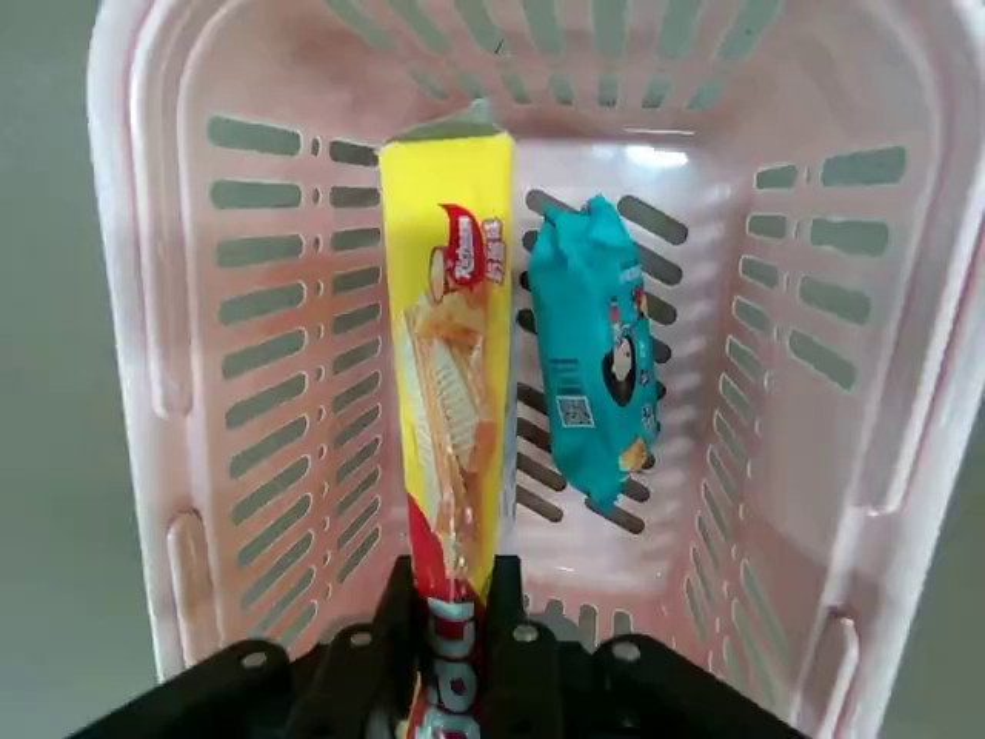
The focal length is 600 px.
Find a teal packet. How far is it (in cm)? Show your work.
Position in the image: (587, 276)
Edges: (577, 212), (615, 498)
Apparent size = √((615 − 577)² + (498 − 212)²) = 289 px
Physical size ≈ 11.8 cm
Depth = focal length × physical size / apparent size = 600 × 11.8 / 289 = 24.5 cm
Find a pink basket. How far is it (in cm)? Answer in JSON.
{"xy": [785, 150], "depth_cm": 19.9}
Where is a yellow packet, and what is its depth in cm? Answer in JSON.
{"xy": [447, 188], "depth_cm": 11.8}
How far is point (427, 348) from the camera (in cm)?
12.2
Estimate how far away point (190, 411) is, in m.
0.167
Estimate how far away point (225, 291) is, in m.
0.172
